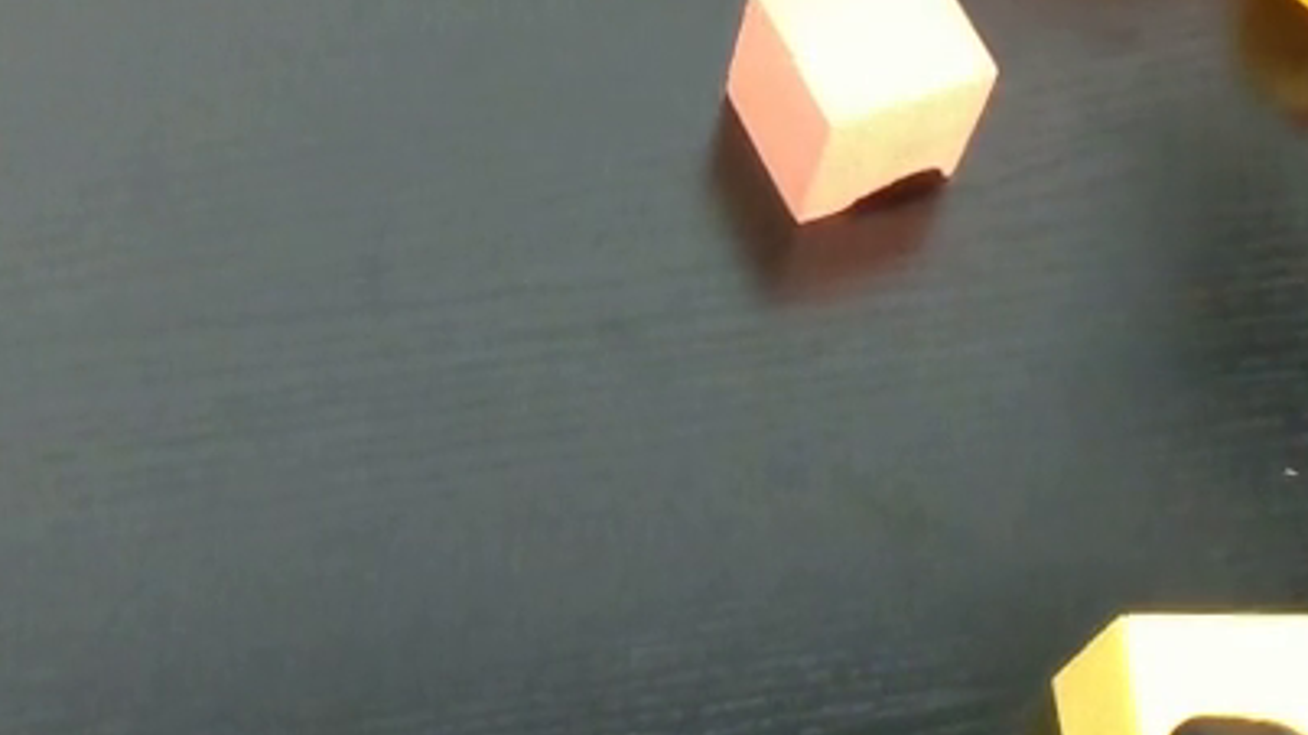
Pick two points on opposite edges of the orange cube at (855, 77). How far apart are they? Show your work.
Physical size ≈ 5.2 cm
Endpoints: (741, 115), (976, 38)
Size in the image = √((976 - 741)² + (115 - 38)²) = 247 px
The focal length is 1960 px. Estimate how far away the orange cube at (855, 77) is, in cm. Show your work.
Distance = focal length · physical size / size in the image = 1960 · 5.2 / 247 = 41.3 cm
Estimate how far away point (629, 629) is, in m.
0.367
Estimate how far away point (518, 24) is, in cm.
43.9
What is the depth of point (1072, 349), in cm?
40.4
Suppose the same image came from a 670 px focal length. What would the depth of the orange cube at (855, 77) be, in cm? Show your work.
Distance = focal length · physical size / size in the image = 670 · 5.2 / 247 = 14.1 cm
